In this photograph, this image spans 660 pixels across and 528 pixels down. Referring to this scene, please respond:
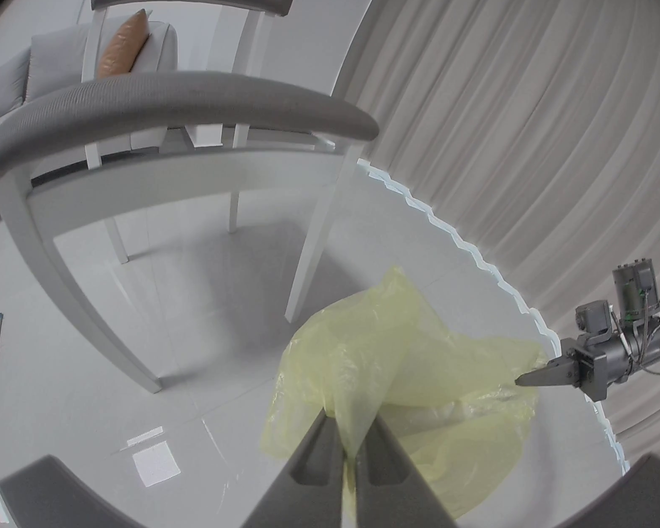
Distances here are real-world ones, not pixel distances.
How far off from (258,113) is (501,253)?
1.411 m

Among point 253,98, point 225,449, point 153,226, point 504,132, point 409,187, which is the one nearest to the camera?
point 253,98

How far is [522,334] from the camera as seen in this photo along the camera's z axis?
0.811 m

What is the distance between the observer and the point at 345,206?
3.436 ft

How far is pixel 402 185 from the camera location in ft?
4.970

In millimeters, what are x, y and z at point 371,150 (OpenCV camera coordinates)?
(317, -897, 1616)

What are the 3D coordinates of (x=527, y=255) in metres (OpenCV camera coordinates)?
(1.095, -0.073, 0.948)

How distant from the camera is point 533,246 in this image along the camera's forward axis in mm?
916

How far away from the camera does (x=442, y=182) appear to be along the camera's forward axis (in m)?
1.304

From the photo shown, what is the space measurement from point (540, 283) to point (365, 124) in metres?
1.360

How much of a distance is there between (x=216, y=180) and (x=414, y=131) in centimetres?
154.7

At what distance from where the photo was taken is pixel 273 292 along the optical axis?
1.858 ft

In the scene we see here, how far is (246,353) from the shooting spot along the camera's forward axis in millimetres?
425

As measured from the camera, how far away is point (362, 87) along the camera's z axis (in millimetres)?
1512

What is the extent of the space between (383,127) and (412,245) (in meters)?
1.051

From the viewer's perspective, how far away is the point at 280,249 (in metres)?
0.693

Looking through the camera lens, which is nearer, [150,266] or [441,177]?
[150,266]

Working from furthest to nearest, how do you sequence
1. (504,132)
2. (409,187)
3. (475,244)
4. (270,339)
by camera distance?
(409,187), (475,244), (504,132), (270,339)

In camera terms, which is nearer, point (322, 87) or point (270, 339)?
point (270, 339)

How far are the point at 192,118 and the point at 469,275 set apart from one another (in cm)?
120.1

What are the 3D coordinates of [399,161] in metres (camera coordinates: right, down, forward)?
(0.486, -0.738, 1.445)

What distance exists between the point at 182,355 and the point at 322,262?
0.473 meters

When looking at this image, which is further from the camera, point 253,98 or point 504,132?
point 504,132
